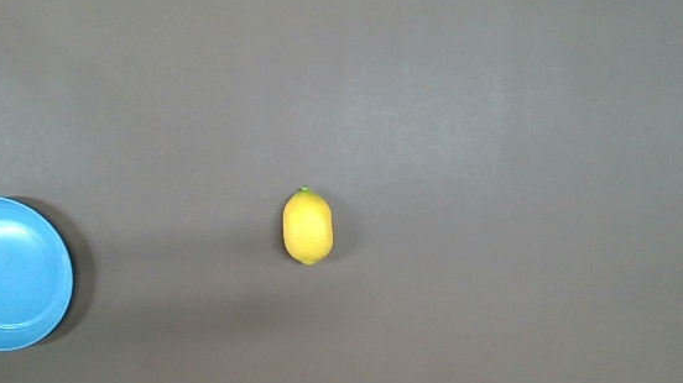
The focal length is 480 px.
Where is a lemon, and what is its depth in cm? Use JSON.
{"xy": [307, 211], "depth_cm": 54.9}
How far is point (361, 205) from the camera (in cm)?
60.2
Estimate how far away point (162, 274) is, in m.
0.618
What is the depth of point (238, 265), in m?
0.615
